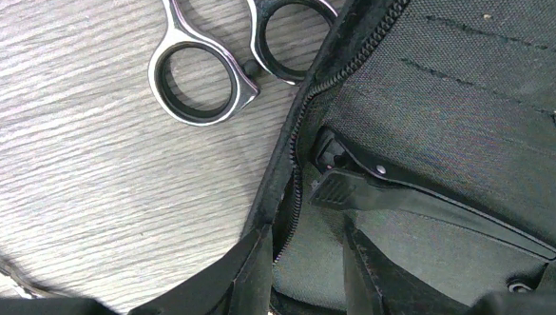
Query: Point 372,51 — depth, in inches?
Result: 4.5 inches
Query: Distance of point 215,37 from the lens, in inches?
Result: 4.6 inches
Query: distance camera point 455,154
Report lengths in inches.
Result: 5.2 inches
Query: Range to point 402,149, in inches?
Result: 5.2 inches
